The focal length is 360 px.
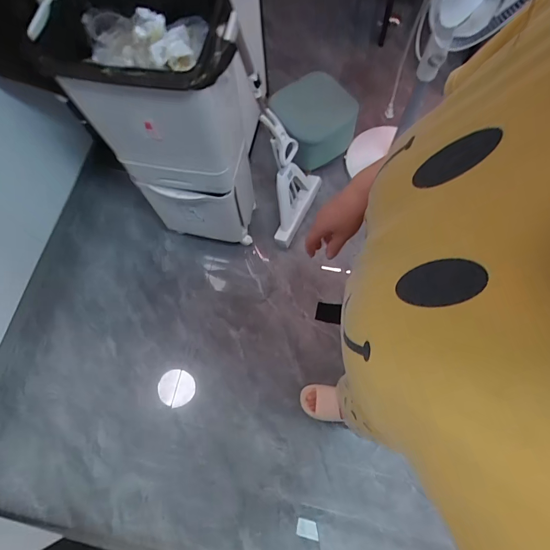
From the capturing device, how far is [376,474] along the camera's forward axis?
1.185 m

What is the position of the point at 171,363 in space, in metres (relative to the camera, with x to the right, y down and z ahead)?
(-0.382, 0.326, 1.323)

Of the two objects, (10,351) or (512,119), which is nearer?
(512,119)

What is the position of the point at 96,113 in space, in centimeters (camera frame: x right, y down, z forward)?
(-40.8, -37.0, 81.9)

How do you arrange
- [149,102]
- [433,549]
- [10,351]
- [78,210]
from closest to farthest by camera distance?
[149,102] < [433,549] < [10,351] < [78,210]

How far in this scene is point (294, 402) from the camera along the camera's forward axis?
1.278 metres

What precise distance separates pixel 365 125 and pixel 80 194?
1.250 m

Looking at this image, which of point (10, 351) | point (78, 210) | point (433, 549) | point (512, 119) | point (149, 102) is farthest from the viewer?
point (78, 210)

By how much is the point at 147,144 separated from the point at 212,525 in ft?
3.878

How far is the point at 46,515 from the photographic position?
3.831 feet

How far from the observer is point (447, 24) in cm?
85.1

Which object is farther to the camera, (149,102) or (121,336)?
(121,336)

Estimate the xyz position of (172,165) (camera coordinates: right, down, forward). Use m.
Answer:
(-0.297, -0.316, 1.037)

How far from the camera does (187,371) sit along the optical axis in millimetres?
1301

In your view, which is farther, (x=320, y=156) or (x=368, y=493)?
(x=320, y=156)

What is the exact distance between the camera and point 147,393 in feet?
4.263

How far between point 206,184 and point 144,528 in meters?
1.122

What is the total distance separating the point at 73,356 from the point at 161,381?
1.293 ft

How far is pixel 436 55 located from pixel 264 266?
2.917 feet

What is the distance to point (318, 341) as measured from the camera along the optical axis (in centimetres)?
133.4

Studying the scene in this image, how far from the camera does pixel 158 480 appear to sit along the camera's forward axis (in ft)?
3.931

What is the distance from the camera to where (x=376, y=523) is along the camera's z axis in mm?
1133

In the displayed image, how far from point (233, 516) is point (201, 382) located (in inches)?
17.12
